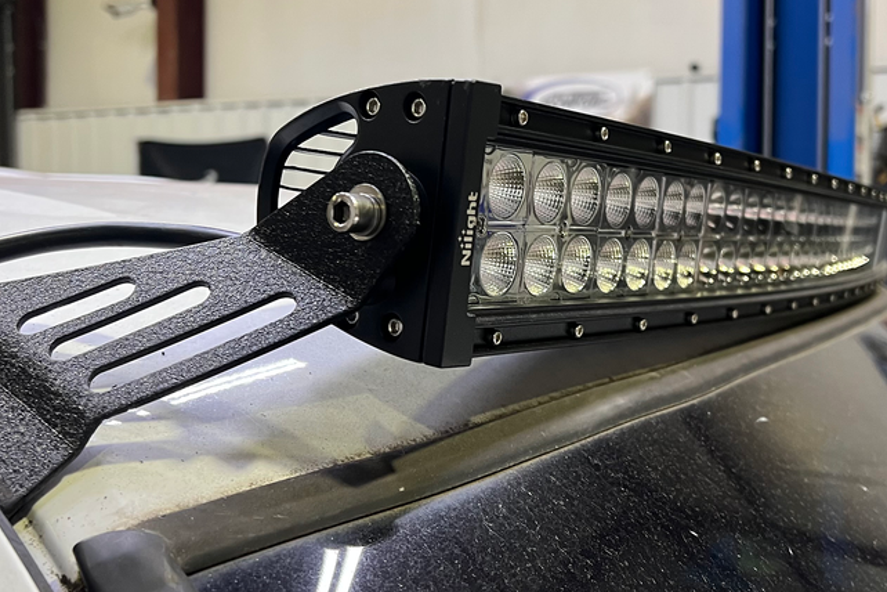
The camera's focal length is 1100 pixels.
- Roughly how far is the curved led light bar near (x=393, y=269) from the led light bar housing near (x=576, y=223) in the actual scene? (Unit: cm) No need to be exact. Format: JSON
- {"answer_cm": 13}
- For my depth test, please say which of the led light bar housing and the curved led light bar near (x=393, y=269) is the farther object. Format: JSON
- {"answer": "led light bar housing"}
